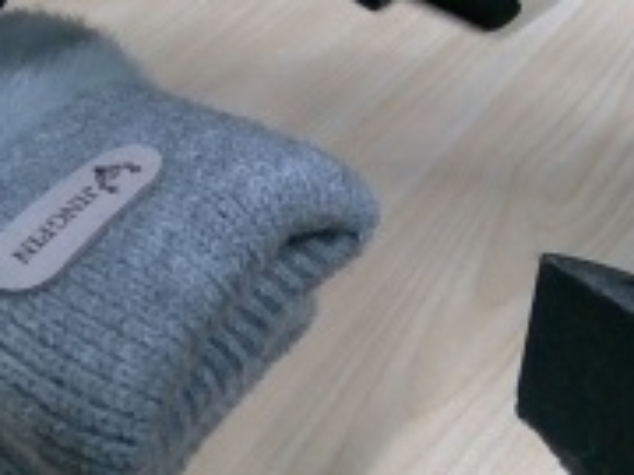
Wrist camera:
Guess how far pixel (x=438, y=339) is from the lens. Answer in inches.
8.2
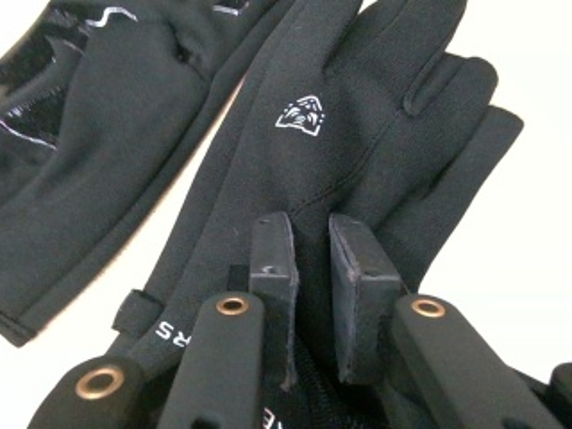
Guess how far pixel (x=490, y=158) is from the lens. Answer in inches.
4.9
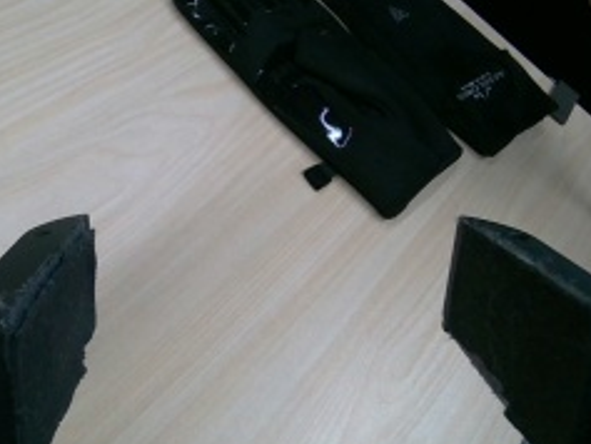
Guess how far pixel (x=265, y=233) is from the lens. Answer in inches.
11.0
